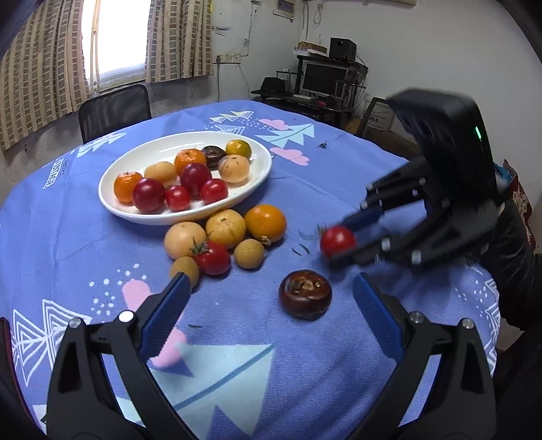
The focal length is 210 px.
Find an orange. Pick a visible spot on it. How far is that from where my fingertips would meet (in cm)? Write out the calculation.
Where the fingertips would meet: pixel (270, 269), depth ≈ 13.1 cm
Orange: pixel (265, 222), depth ≈ 19.4 cm
Ahead = object depth − fingertip depth = 19.4 − 13.1 = 6.3 cm
Right of the fingertips ≈ -0.5 cm
Down from the fingertips ≈ -2.8 cm
Distance = √(ahead² + right² + down²) = √(6.3² + (-0.5)² + (-2.8)²) = 6.9 cm
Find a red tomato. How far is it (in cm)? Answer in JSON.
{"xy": [212, 258], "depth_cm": 16.3}
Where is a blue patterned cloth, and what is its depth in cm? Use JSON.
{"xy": [271, 355], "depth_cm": 12.1}
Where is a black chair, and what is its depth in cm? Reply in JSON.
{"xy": [115, 110], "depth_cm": 77.8}
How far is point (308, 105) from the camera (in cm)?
126.8
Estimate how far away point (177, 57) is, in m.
0.890
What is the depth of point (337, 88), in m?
1.247
